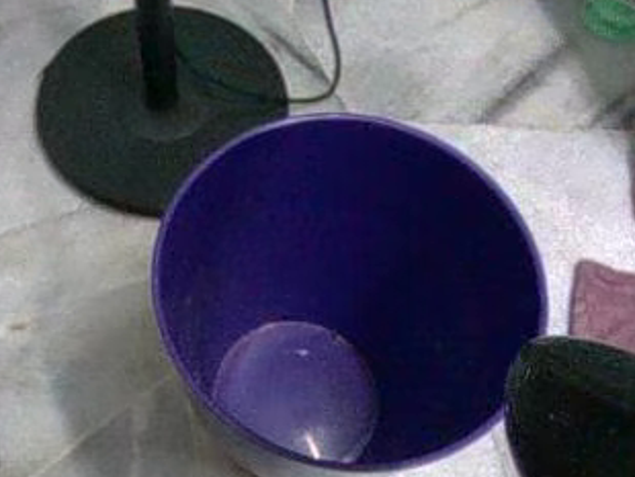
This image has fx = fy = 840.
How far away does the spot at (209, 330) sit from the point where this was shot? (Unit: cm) 72.7
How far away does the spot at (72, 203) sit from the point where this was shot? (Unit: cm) 85.6
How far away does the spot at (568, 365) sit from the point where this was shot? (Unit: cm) 9.6
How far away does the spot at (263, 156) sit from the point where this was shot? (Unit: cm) 61.0
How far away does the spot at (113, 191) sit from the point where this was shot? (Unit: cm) 85.4
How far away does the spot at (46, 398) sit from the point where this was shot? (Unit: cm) 75.9
